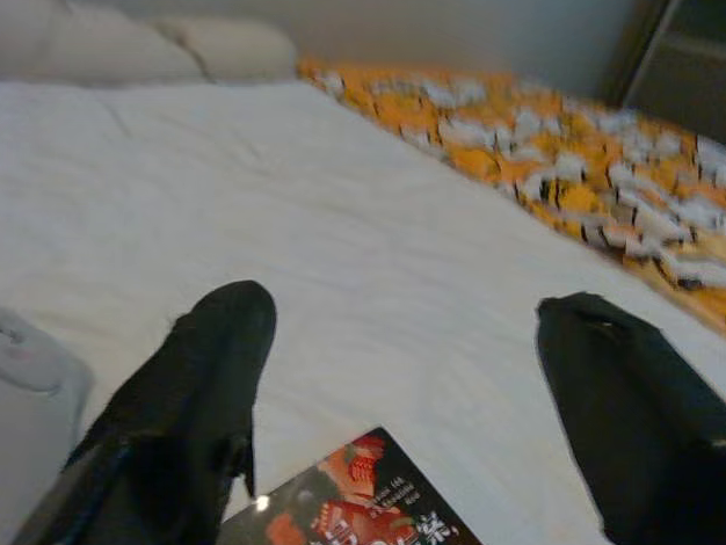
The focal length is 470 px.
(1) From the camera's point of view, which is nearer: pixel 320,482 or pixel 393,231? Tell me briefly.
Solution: Of pixel 320,482 and pixel 393,231, the one in front from the camera's view is pixel 320,482.
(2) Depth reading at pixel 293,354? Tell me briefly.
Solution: From the viewpoint of this photo, pixel 293,354 is 39.7 centimetres away.
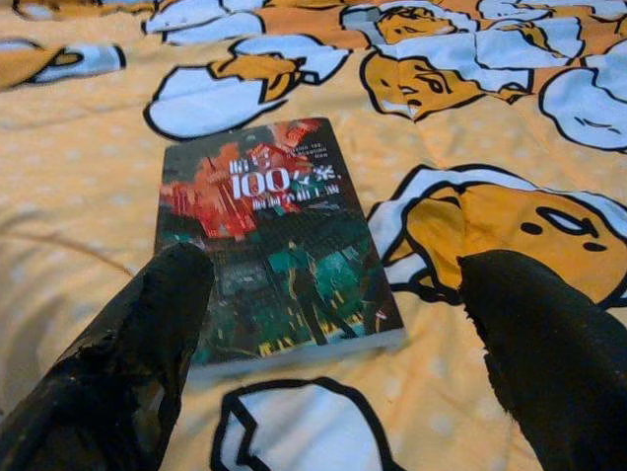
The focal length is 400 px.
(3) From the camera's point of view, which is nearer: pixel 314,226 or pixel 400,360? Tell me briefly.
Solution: Of pixel 314,226 and pixel 400,360, the one in front from the camera's view is pixel 400,360.
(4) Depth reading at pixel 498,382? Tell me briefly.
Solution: From the viewpoint of this photo, pixel 498,382 is 8.8 centimetres away.
